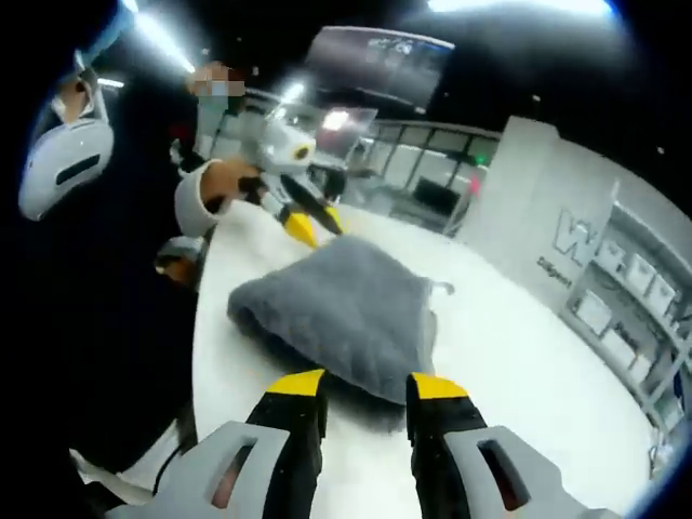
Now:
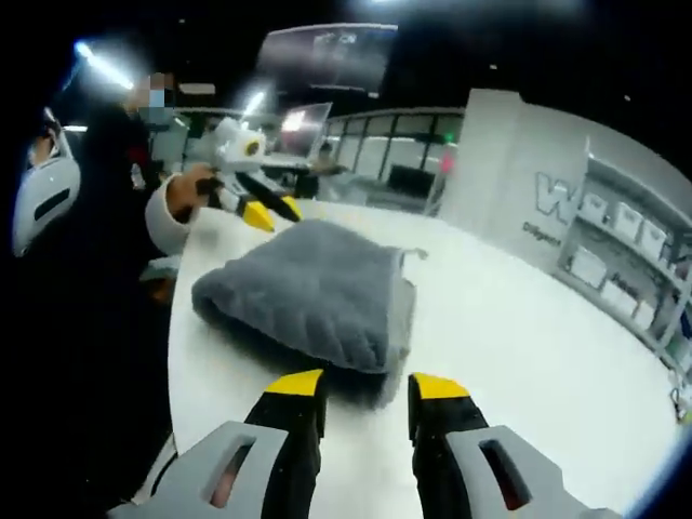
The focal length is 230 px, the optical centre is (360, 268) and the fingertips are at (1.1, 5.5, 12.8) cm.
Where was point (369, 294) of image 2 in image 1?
[401, 324]
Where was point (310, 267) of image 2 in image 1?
[350, 290]
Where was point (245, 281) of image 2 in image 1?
[289, 300]
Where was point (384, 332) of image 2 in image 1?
[414, 365]
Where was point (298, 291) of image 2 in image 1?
[338, 315]
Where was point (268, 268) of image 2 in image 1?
[310, 287]
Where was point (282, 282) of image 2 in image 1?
[323, 304]
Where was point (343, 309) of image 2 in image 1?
[378, 337]
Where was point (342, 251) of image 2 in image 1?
[381, 277]
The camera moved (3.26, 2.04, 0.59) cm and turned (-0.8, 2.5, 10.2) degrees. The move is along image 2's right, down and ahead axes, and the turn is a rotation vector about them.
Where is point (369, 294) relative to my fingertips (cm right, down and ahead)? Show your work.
Match in image 1: (401, 324)
Lens distortion: too large to triangulate
Depth ≈ 17.5 cm
Right of the camera = (x - centre x) · depth / focal length = (369 - 360) · 17.5 / 230 = 0.7 cm
Down from the camera = (y - centre y) · depth / focal length = (294 - 268) · 17.5 / 230 = 2.0 cm
Offset = (right, down, depth) - fingertips = (0.7, 2.0, 17.5) - (1.1, 5.5, 12.8) = (-0.4, -3.5, 4.7) cm
Between the fingers? no
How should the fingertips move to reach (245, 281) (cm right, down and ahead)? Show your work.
Match in image 1: (289, 300)
Lens distortion: too large to triangulate
Depth ≈ 14.0 cm
Right of the camera ≈ -7.7 cm
Down from the camera ≈ 0.9 cm
Offset = (right, down, depth) - fingertips = (-7.7, 0.9, 14.0) - (1.1, 5.5, 12.8) = (-8.8, -4.6, 1.2) cm
Between the fingers? no
